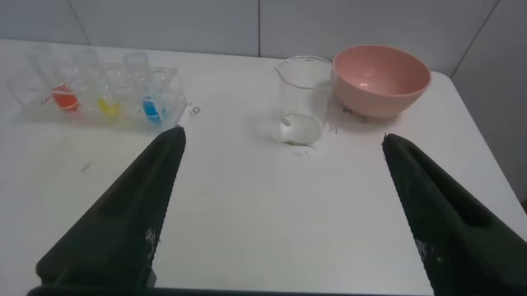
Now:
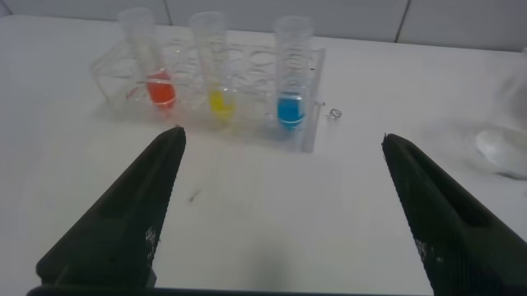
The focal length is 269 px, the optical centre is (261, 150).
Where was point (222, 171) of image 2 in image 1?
[107, 151]
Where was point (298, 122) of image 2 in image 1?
[157, 117]
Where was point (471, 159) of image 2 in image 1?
[273, 135]
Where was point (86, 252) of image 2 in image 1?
on the gripper
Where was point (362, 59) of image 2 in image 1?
[229, 70]
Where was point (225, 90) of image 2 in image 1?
[105, 96]
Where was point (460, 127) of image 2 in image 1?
[276, 115]
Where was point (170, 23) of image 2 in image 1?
[87, 42]
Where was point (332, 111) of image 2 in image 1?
[194, 108]
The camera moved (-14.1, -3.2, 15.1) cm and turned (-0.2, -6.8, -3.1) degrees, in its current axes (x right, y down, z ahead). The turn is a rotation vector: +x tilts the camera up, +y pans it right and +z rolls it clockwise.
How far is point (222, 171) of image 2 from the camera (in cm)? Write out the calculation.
Match in image 1: (107, 151)
Lens distortion: small
Corrected for the turn = (107, 151) rotated by (0.2, 6.8, 3.1) degrees = (147, 143)
Disparity in x = 147 - 222 = -75 px
Pixels from centre = 147 - 261 = -114 px
Depth = (focal length * move right - pixels from centre * move ahead) / disparity = (269 * (-14.1) - (-114) * 15.1) / (-75) = (-3792.9 - (-1721.4)) / (-75) = -2071.5 / (-75) = 27.6 cm
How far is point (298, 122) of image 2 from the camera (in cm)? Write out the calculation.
Match in image 1: (157, 117)
Lens distortion: small
Corrected for the turn = (157, 117) rotated by (0.2, 6.8, 3.1) degrees = (194, 113)
Disparity in x = 194 - 298 = -104 px
Pixels from centre = 194 - 261 = -67 px
Depth = (focal length * move right - pixels from centre * move ahead) / disparity = (269 * (-14.1) - (-67) * 15.1) / (-104) = (-3792.9 - (-1011.7)) / (-104) = -2781.2 / (-104) = 26.7 cm
